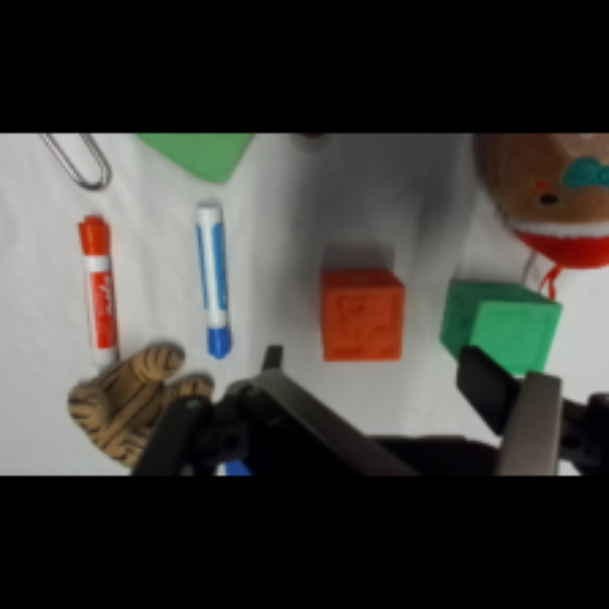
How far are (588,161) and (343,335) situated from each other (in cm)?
16.9

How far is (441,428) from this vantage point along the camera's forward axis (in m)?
0.318

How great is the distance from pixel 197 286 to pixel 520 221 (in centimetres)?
24.2

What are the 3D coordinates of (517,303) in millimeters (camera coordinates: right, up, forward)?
(148, 4, 229)

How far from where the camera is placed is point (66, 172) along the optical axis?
24.8 cm

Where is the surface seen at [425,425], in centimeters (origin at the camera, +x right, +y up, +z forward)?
(11.5, -11.3, 31.7)

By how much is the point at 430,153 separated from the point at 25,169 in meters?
0.303

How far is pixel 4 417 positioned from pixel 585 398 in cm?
55.4

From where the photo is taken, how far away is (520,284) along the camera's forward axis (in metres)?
0.272

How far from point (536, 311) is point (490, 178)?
9.7cm

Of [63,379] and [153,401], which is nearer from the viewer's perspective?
[153,401]

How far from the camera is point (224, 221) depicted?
25.7 centimetres

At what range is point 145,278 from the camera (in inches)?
10.75

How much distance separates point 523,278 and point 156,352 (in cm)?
31.0

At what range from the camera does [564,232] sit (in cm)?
20.3

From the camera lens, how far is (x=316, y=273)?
27.0cm

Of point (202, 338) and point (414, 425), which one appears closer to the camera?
point (202, 338)

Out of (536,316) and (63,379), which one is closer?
(536,316)

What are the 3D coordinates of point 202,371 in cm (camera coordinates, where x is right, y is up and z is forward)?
(-9.4, -5.7, 30.0)

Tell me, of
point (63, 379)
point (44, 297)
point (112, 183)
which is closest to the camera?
point (112, 183)

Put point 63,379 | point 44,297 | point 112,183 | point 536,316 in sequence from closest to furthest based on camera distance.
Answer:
point 536,316 < point 112,183 < point 44,297 < point 63,379

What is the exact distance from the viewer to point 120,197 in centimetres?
25.2

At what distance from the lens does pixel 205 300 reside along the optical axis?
0.867ft
